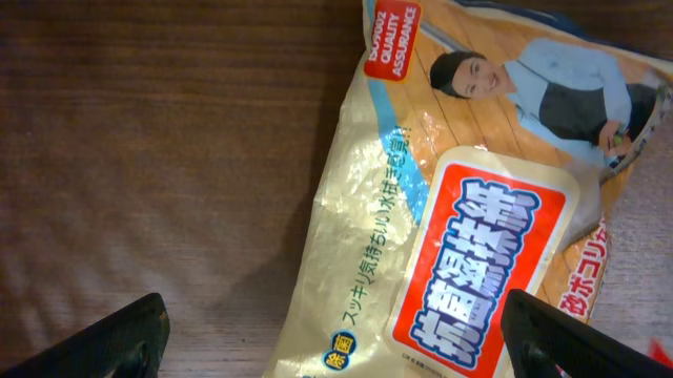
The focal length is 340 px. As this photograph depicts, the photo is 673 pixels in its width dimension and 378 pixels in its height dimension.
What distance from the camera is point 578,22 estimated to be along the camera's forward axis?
14.5 cm

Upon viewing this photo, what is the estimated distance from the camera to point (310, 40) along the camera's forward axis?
151mm

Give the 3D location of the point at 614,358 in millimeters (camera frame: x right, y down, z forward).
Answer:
(49, 30, 60)

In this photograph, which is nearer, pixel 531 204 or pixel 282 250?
pixel 531 204

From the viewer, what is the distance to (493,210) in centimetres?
13.0

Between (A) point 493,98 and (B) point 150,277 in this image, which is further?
(B) point 150,277

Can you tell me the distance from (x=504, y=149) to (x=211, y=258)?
0.15 meters

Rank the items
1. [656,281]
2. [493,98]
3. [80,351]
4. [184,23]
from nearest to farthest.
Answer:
[80,351]
[493,98]
[184,23]
[656,281]

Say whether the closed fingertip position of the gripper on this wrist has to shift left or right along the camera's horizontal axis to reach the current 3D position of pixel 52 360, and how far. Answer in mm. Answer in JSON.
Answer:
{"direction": "left", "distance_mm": 50}

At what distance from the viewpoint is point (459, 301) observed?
0.466ft

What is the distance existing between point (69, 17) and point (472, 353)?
230 millimetres

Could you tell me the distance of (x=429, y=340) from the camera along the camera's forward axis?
148 mm

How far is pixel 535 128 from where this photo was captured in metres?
0.12

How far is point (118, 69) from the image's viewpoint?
6.20 inches

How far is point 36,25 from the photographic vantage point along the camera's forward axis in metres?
0.15

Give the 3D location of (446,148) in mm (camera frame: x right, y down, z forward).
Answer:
(41, -16, 129)

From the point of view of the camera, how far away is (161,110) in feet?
0.53

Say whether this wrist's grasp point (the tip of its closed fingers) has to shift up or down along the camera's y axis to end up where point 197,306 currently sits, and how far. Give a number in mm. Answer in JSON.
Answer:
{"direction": "down", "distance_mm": 32}

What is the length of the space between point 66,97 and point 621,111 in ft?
0.77

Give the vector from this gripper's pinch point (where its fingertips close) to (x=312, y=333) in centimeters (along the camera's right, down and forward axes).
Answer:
(-1.0, 3.1, 5.8)

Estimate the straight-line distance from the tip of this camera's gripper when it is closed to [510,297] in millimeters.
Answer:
48

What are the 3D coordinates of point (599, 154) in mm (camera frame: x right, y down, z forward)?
(94, -12, 121)

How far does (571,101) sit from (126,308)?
0.491ft

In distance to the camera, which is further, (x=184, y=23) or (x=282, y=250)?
(x=282, y=250)

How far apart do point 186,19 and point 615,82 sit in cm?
17.2

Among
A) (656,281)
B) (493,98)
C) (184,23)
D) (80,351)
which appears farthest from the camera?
(656,281)

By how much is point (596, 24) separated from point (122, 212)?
0.24 meters
